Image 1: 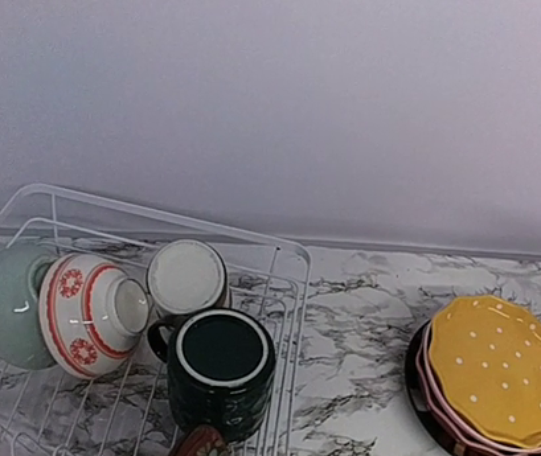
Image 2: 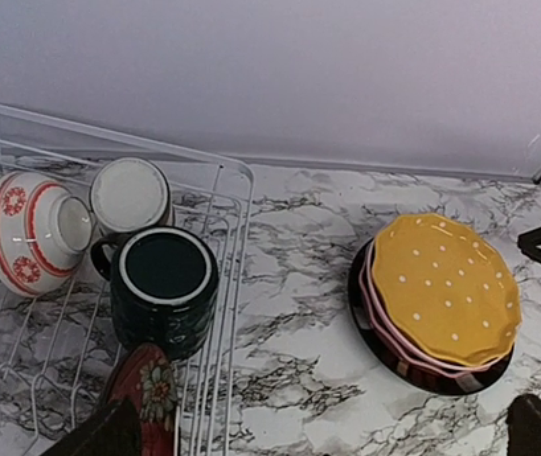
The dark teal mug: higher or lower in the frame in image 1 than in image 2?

lower

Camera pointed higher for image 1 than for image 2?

yes

